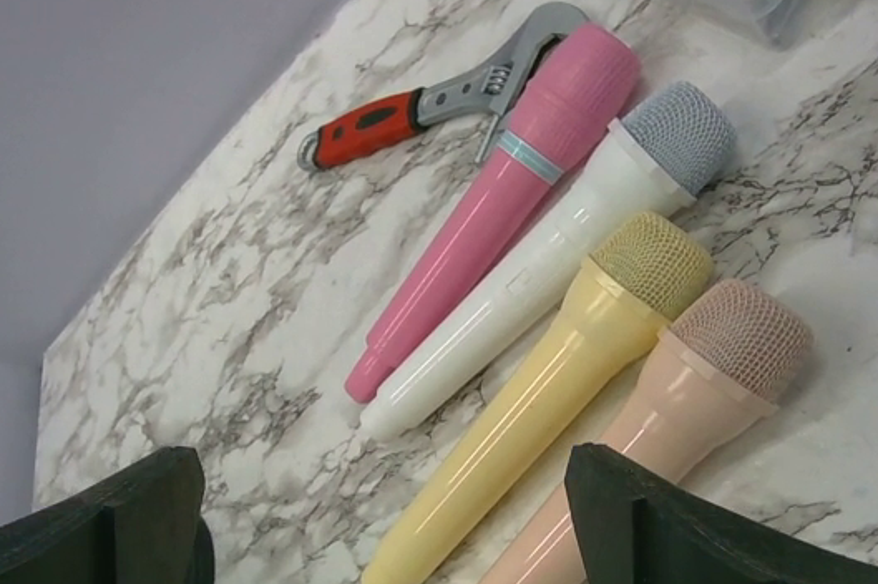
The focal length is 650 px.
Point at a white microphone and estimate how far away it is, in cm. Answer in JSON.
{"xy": [658, 156], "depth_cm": 26.1}
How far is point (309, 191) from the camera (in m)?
0.52
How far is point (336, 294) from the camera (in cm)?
46.2
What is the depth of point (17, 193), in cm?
67.4
